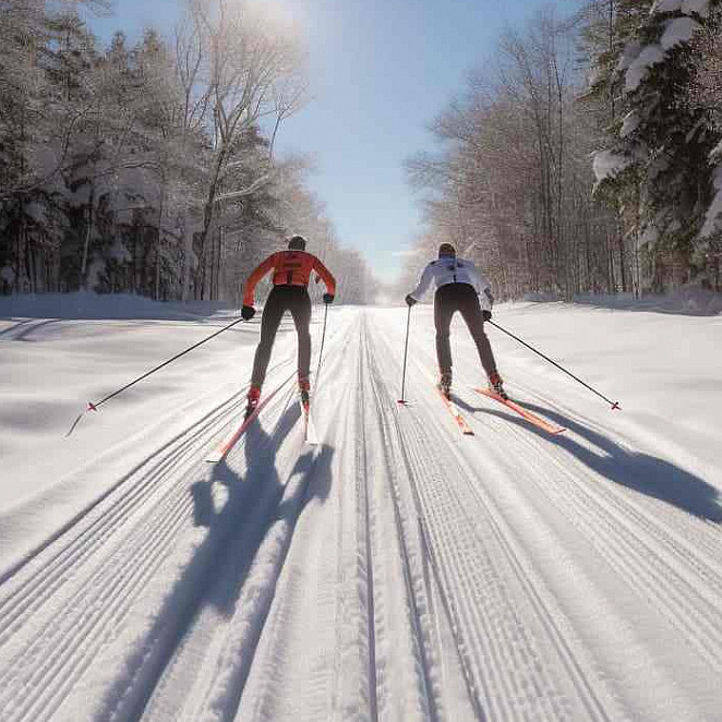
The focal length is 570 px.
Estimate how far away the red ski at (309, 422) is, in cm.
474.0
